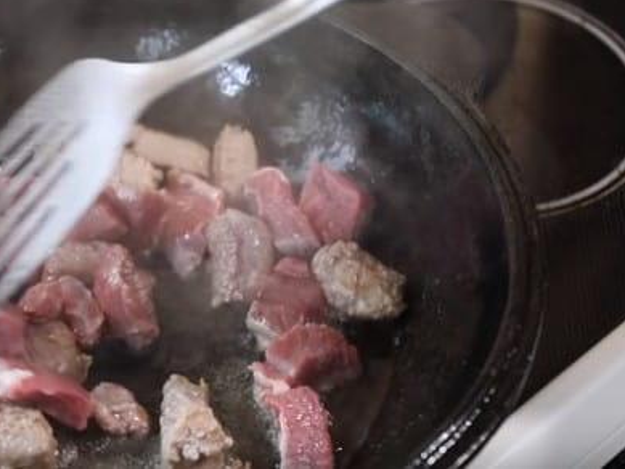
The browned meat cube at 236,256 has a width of 0.025 m.
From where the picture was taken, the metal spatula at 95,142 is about 0.796 m away.
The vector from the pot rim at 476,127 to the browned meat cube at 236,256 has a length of 0.110 m.
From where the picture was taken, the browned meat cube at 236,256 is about 0.831 m away.
